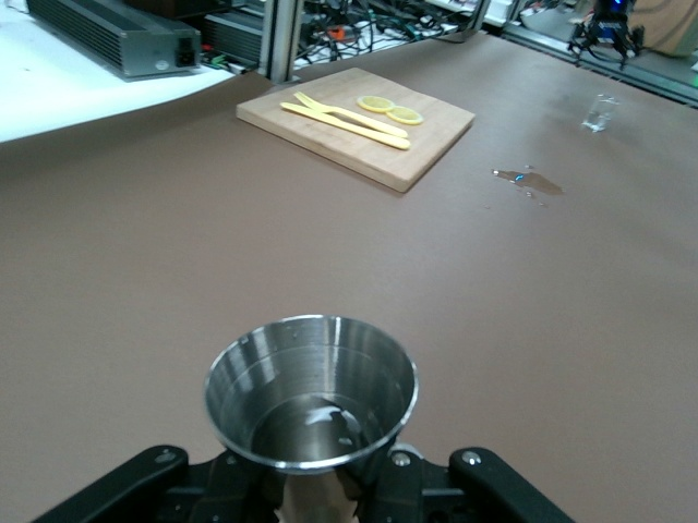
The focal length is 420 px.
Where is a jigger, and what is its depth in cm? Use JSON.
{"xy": [311, 394], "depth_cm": 11.9}
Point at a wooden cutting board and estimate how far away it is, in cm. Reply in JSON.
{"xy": [396, 168], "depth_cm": 49.1}
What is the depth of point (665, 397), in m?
0.33
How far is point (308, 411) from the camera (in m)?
0.12
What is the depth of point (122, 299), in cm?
28.6
